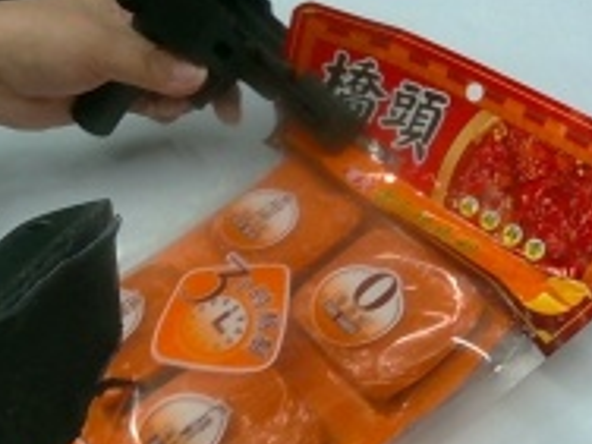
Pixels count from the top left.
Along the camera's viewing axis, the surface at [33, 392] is 7 centimetres out.
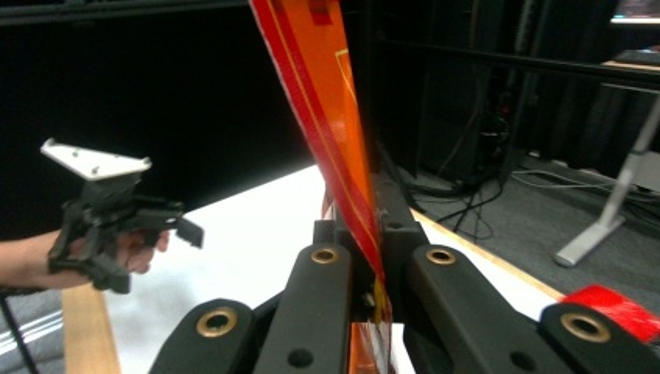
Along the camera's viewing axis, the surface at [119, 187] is 35 centimetres out.
